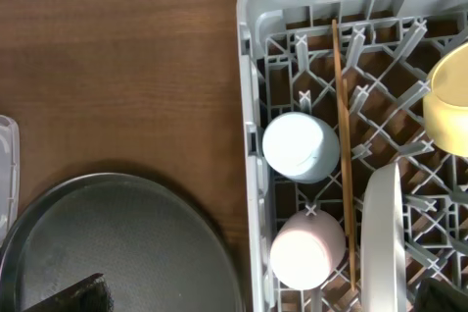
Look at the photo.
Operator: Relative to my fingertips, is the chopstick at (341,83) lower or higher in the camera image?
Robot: higher
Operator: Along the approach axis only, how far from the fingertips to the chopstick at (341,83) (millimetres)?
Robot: around 300mm
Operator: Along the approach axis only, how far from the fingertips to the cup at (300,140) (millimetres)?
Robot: around 204mm
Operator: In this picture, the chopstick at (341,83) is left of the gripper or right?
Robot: right
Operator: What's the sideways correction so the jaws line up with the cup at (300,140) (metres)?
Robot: right: 0.033m
